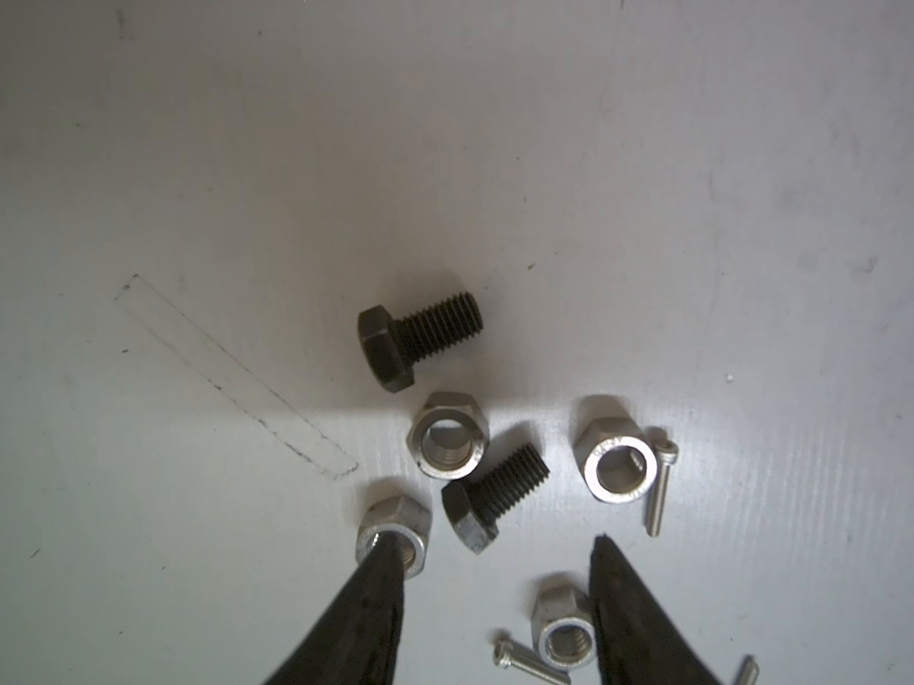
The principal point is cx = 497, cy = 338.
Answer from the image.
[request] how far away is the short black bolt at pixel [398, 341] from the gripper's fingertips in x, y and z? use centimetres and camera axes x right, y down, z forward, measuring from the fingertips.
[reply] -2.7, -5.1, 1.3
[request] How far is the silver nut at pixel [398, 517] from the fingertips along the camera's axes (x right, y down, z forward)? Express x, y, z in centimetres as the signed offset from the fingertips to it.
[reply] -3.3, 0.4, 3.4
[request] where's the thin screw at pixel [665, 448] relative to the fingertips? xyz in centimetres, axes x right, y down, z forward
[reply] 5.9, -1.6, 4.0
